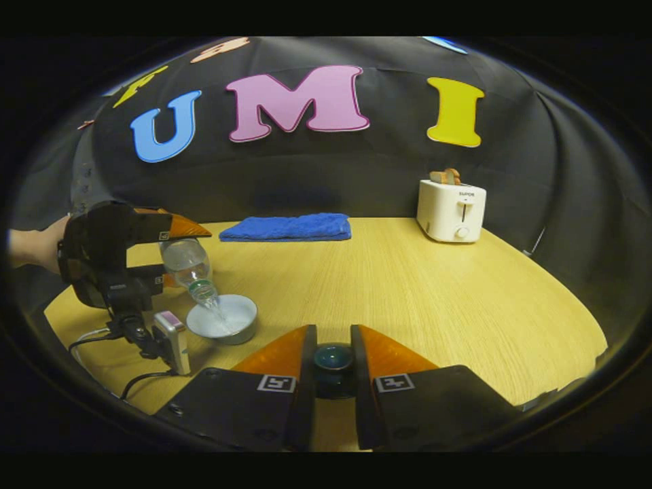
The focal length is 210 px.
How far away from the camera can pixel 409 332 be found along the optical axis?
0.627 feet

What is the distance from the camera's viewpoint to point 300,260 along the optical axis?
37.8 centimetres

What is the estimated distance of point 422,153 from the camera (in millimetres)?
457

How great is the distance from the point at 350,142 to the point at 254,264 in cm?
40.5

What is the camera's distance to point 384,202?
0.571 meters

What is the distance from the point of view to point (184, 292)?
283mm

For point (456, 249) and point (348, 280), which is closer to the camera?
point (348, 280)

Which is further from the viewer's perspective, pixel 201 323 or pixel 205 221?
pixel 205 221

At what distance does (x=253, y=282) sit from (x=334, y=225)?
0.261 meters

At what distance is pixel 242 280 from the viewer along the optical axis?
31.9cm

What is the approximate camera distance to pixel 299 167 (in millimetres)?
521

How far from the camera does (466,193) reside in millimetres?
342

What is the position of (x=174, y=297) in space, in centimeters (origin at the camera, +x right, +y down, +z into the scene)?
(-26.5, 9.5, 26.8)

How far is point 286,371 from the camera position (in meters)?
0.077

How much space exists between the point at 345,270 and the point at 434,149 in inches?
17.89

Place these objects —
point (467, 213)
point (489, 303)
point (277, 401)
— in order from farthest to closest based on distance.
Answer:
point (467, 213)
point (489, 303)
point (277, 401)

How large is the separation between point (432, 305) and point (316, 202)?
45.6 cm

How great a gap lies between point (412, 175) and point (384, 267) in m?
0.350

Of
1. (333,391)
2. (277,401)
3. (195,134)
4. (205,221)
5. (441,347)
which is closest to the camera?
(277,401)

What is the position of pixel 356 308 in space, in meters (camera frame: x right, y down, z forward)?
(0.038, 0.089, 0.244)

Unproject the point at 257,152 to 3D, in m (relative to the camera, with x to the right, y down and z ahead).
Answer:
(-0.189, -0.294, 0.490)

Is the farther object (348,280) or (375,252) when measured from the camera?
(375,252)

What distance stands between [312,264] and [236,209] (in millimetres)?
409
